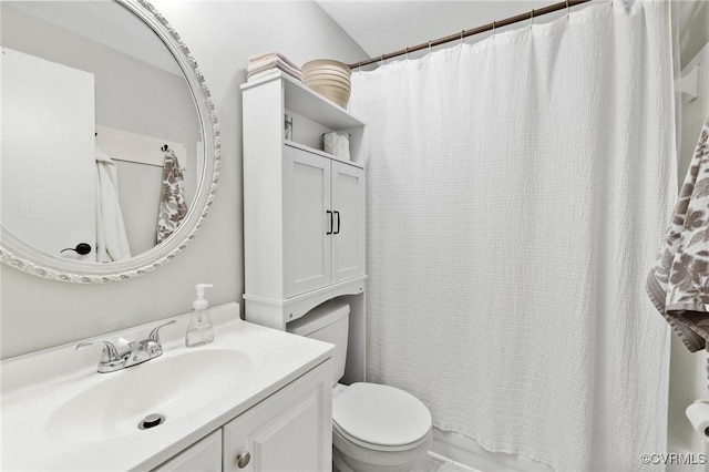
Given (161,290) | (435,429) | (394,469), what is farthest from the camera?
(435,429)

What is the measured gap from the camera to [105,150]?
884 millimetres

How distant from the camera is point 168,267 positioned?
1044 mm

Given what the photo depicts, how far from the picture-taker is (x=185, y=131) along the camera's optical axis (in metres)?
1.08

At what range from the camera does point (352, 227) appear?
5.26ft

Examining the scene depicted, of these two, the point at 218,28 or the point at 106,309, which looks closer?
the point at 106,309

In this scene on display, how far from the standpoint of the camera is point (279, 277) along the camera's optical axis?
1168 millimetres

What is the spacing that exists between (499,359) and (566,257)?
0.54m

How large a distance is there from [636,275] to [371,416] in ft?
3.90

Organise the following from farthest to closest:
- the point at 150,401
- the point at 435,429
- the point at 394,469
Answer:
the point at 435,429, the point at 394,469, the point at 150,401

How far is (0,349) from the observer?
73cm

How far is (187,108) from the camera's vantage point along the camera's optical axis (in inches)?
42.9

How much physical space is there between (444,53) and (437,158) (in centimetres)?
51

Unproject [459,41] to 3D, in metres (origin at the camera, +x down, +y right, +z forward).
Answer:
(-1.10, 0.59, 1.82)

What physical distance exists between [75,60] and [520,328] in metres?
1.82

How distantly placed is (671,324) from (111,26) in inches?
68.5

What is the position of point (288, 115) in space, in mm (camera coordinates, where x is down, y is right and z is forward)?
(-542, -297, 1444)

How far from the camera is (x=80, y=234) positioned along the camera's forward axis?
0.84 meters

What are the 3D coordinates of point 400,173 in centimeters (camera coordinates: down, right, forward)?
(-33, 24, 169)

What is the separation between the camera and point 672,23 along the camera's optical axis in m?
1.22

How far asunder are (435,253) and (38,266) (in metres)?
1.44

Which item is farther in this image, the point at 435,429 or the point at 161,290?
the point at 435,429

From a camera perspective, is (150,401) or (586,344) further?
(586,344)
